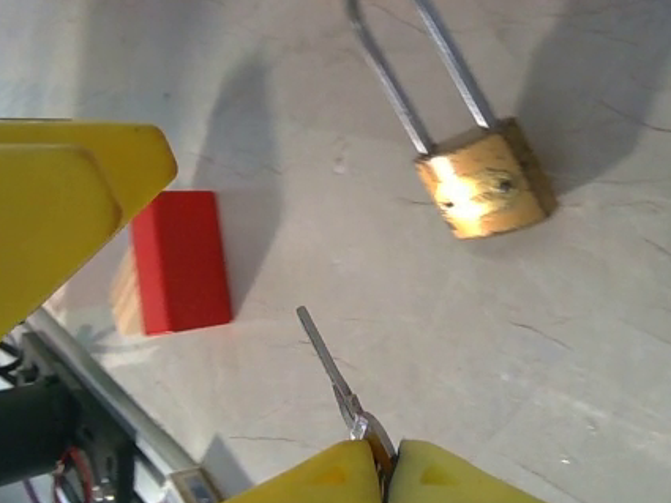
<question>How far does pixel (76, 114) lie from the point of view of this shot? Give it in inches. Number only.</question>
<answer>16.2</answer>
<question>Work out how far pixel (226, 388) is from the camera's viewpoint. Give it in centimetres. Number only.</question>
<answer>28.7</answer>
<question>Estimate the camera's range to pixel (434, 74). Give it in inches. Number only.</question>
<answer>7.1</answer>
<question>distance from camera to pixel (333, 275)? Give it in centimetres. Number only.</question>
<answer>22.3</answer>
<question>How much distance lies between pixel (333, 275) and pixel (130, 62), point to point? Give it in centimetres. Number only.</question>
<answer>19.7</answer>
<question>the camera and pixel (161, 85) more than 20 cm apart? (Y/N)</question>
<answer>Y.</answer>
